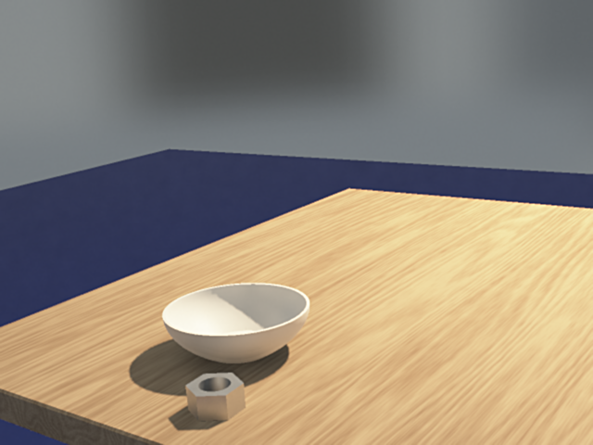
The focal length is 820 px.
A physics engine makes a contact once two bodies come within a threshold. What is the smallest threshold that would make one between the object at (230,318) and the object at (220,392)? 0.031 meters.
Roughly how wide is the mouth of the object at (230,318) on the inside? 0.125 meters.
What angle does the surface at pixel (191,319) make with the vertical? 40 degrees.
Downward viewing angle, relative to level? 14 degrees.
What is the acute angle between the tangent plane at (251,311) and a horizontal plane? 45 degrees.
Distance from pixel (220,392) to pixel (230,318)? 0.171 meters.
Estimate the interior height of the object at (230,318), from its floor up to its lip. 0.036 meters.
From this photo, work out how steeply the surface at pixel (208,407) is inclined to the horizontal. 90 degrees.
